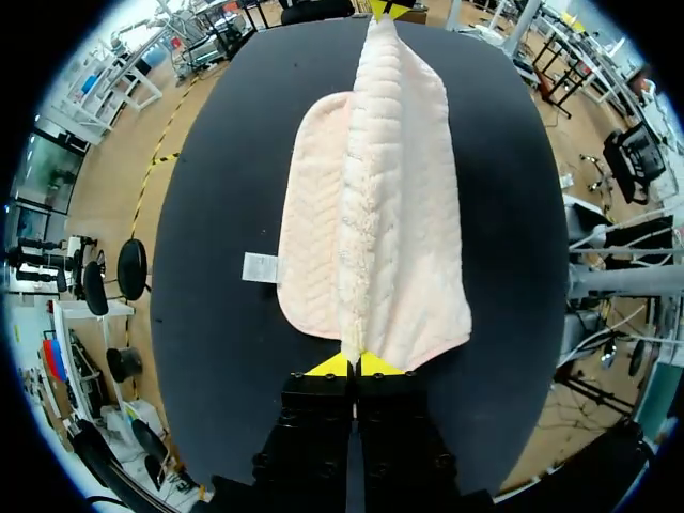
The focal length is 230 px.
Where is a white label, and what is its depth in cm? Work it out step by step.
Position in the image: (259, 268)
Edges: (259, 281), (262, 254)
Span in the image = sqrt((262 - 259)^2 + (281 - 254)^2) = 27 px
Physical span: about 3.1 cm
Depth = focal length * physical span / span in the image = 230 * 3.1 / 27 = 26.4 cm
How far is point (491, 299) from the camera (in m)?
0.237
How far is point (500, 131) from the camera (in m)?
0.252
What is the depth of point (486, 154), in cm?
25.1
